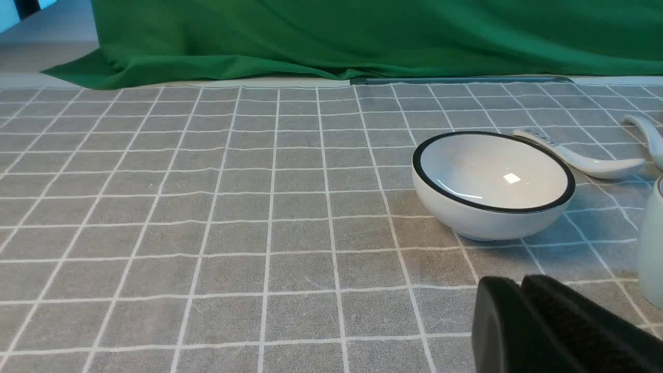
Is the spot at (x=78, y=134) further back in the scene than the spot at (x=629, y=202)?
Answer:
yes
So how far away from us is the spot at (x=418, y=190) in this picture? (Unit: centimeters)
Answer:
Approximately 34.8 cm.
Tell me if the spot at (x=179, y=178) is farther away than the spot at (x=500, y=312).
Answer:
yes
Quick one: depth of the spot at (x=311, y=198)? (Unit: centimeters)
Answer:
That's 40.5 cm.
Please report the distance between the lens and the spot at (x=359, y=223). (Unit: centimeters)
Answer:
37.8 cm.
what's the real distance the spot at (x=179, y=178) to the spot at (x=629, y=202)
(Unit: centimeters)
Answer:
roughly 39.7 cm
